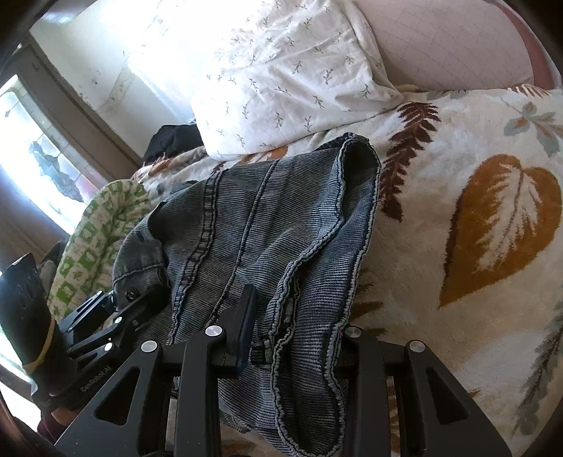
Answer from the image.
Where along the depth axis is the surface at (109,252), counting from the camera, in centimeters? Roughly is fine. around 38cm
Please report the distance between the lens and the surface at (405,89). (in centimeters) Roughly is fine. around 25cm
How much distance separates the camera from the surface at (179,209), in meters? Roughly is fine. around 0.16m
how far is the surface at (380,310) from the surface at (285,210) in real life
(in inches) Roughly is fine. around 4in
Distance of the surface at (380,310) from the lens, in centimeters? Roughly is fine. around 13cm
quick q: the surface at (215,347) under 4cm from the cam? no
